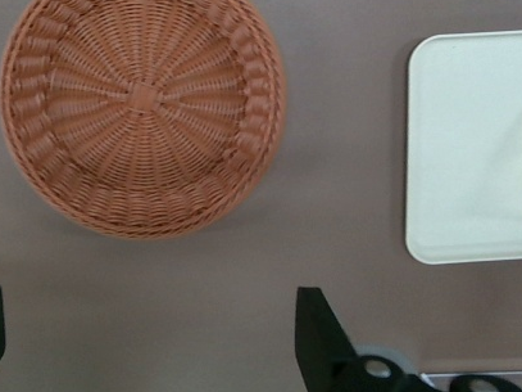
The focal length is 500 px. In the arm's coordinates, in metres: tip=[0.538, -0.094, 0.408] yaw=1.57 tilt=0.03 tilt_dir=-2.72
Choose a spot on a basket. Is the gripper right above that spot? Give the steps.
Basket: at (143, 76)
Spot straight below the gripper: (182, 132)
Error right in the image ≈ -0.042 m
Error up in the image ≈ 0.062 m
Image right, in the arm's axes = (cos(yaw), sin(yaw)) = (cos(1.57), sin(1.57)) = (0.001, 1.000)
Image up, in the arm's axes = (-sin(yaw), cos(yaw)) = (-1.000, 0.001)
Move = error right × image right + error up × image up = -0.042 × (0.001, 1.000) + 0.062 × (-1.000, 0.001) = (-0.062, -0.042) m
Goal = tip + move = (0.538, -0.094) + (-0.062, -0.042) = (0.476, -0.136) m
Length of the move = √((-0.062)² + (-0.042)²) = 0.075 m
Lined up (within 0.02 m)? 0.075 ≥ 0.02, so no
